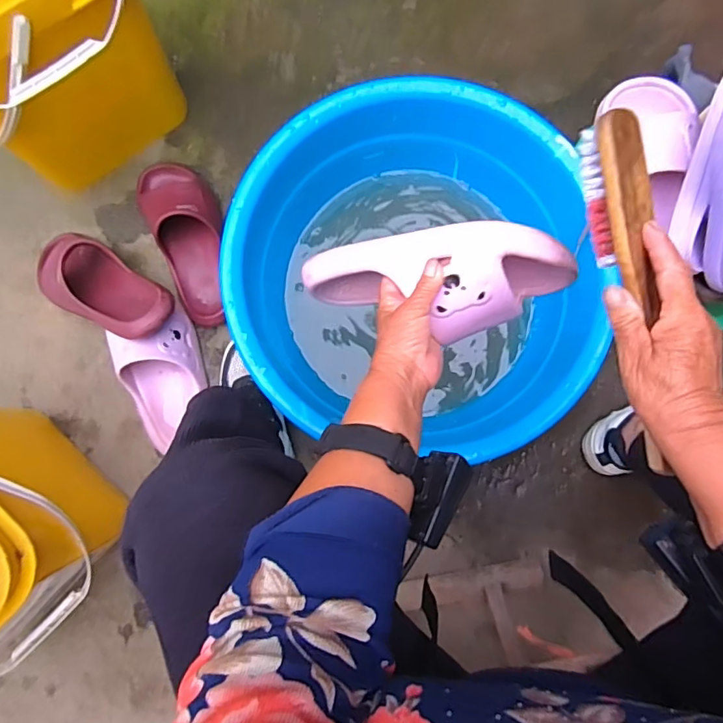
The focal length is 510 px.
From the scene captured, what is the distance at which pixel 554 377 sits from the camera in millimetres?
613

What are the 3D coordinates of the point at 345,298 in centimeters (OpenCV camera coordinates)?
(-1.7, -6.7, 53.7)

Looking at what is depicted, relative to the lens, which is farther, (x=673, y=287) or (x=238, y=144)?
(x=238, y=144)

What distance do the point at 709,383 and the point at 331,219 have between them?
531mm

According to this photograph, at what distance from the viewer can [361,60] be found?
2.632 feet

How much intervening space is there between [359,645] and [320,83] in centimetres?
79.1

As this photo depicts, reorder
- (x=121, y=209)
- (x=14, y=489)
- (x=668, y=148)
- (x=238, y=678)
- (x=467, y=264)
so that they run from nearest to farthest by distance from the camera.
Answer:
(x=238, y=678) → (x=467, y=264) → (x=14, y=489) → (x=668, y=148) → (x=121, y=209)

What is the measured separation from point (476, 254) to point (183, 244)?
0.475 m

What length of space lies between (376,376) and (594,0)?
797 mm

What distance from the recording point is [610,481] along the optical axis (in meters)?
0.719

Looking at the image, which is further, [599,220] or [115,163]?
[115,163]

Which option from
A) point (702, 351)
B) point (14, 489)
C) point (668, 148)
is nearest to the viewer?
point (702, 351)

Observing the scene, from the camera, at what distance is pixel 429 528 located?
1.171 ft

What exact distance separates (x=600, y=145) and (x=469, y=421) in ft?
1.230

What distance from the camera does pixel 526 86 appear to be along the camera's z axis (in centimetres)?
79.4

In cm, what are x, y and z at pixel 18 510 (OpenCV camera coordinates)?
(-32.4, 14.1, 48.0)

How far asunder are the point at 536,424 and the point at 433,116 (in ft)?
1.308

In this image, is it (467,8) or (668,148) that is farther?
(467,8)

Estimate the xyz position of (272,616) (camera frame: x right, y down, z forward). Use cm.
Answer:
(-4.6, 13.3, 26.5)

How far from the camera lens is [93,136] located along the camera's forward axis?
0.689m

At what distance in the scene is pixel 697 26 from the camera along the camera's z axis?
81.2 centimetres

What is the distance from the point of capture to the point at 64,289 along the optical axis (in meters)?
0.669

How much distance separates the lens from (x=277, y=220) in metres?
0.645
